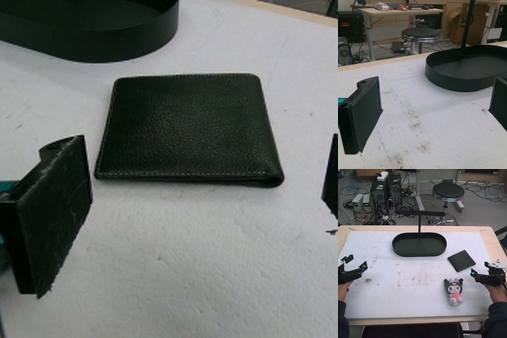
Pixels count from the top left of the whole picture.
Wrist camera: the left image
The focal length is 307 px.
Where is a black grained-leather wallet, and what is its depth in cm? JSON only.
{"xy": [188, 127], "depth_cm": 20.2}
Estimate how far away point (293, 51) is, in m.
0.299
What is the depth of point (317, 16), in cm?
39.9
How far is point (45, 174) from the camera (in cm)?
7.8
